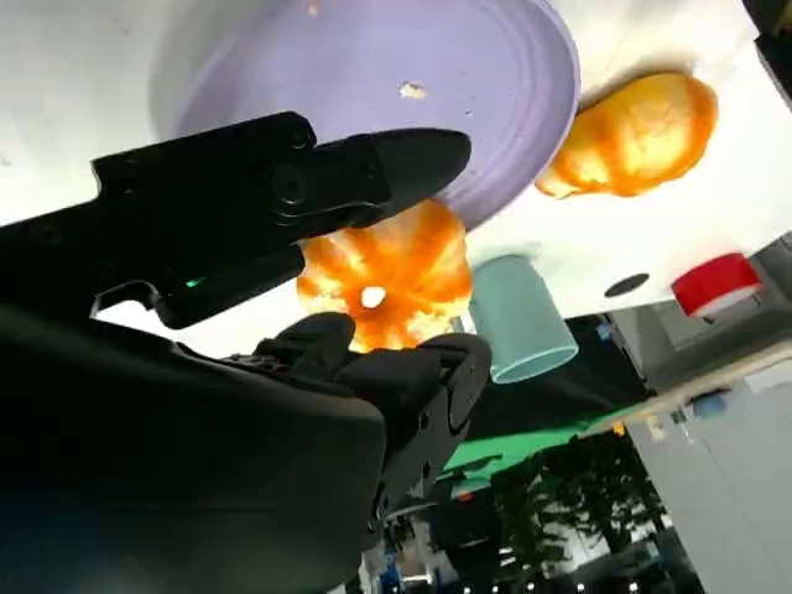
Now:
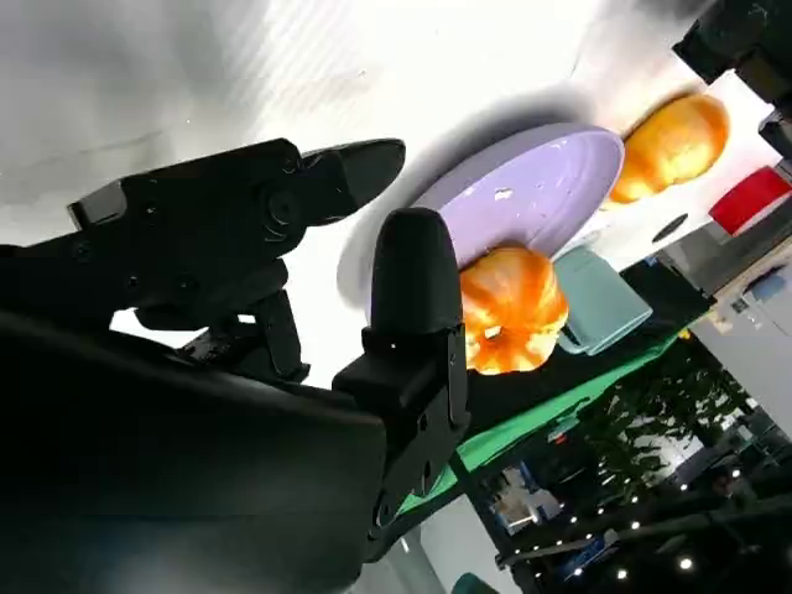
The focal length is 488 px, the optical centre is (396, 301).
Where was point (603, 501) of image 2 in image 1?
[499, 580]
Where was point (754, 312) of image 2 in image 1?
[690, 427]
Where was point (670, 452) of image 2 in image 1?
[575, 547]
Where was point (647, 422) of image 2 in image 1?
[562, 511]
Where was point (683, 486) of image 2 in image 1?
[580, 586]
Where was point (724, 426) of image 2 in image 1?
[634, 536]
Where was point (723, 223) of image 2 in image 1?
[682, 302]
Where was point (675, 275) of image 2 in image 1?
[623, 357]
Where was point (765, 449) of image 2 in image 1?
[667, 571]
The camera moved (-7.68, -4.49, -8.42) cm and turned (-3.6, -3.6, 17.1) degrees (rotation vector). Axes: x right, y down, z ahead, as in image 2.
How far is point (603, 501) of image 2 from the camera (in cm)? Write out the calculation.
Match in image 1: (499, 580)
Lens distortion: small
With the camera's turn undone = (499, 580) rotated by (3.6, 3.6, -17.1) degrees = (600, 500)
Shift in x = 600 - 603 = -3 px, too small to triangulate
Depth: about 397.4 cm
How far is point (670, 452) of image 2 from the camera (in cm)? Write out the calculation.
Match in image 1: (575, 547)
Lens distortion: small
With the camera's turn undone = (575, 547) rotated by (3.6, 3.6, -17.1) degrees = (666, 449)
Shift in x = 666 - 670 = -4 px, too small to triangulate
Depth: about 389.1 cm
